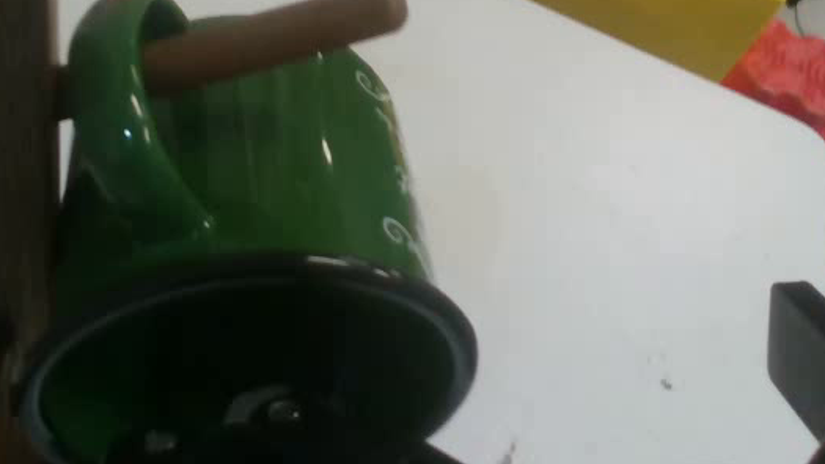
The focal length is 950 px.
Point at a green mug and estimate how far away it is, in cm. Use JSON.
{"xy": [242, 255], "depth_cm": 15.4}
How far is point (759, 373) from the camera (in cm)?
51.5
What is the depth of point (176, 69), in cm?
15.2
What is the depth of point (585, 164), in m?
0.577
